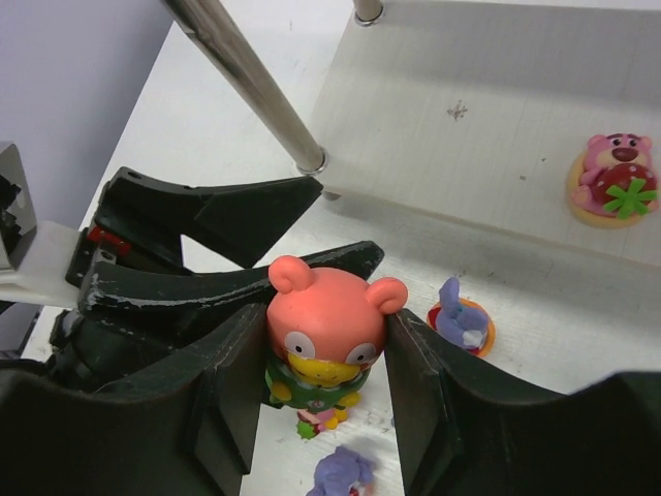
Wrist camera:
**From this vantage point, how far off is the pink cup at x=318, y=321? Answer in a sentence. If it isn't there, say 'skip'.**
skip

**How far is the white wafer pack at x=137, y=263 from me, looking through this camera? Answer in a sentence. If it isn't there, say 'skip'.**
skip

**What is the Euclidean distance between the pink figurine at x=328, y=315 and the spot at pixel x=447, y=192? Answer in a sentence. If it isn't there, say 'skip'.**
Measured in 3D, the distance from the pink figurine at x=328, y=315 to the spot at pixel x=447, y=192 is 23.2 cm.

